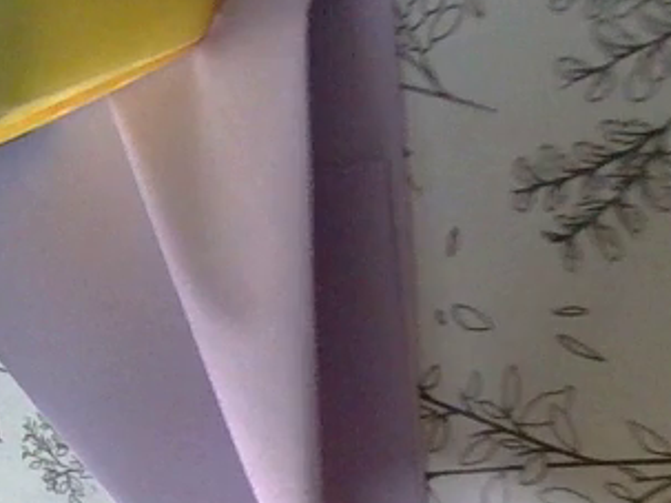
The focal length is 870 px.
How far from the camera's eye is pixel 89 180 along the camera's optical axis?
14.1 centimetres

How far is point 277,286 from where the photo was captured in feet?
0.397

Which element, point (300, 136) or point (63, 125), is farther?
point (63, 125)

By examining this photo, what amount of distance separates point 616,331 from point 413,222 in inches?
1.12

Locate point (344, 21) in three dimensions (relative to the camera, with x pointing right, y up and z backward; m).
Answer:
(0.001, 0.028, -0.111)

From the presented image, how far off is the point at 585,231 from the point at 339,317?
1.39 inches

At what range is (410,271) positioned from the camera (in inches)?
4.39

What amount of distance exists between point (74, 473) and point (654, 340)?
10.7 cm

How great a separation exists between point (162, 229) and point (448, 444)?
0.054 m

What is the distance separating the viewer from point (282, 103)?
4.58 inches

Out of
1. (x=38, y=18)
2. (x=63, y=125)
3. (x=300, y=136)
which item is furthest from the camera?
(x=63, y=125)

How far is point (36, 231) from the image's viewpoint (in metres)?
0.150

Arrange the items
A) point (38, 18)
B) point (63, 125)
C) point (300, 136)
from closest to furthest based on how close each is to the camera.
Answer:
point (38, 18) < point (300, 136) < point (63, 125)

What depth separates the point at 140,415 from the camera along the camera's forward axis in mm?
143

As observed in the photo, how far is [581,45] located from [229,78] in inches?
1.87

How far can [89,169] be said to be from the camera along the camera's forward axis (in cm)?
14.0

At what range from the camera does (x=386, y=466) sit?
11.7cm

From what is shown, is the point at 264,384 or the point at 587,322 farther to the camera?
the point at 264,384

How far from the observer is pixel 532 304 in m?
0.103

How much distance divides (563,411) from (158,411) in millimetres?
68

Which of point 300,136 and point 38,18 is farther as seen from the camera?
point 300,136

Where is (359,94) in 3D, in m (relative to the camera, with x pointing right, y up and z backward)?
(0.003, 0.019, -0.111)

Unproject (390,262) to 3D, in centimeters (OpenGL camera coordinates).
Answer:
(0.7, -0.2, -11.2)
